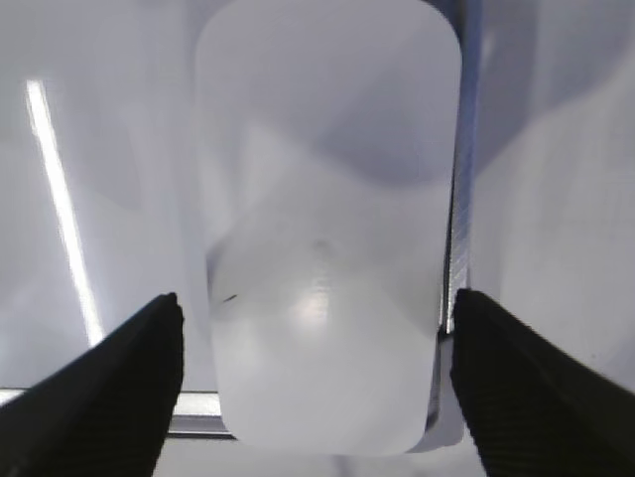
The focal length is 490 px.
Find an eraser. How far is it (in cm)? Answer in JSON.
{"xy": [327, 229], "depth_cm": 12.2}
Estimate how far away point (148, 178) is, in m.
0.155
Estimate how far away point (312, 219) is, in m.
0.122
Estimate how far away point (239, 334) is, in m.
0.136
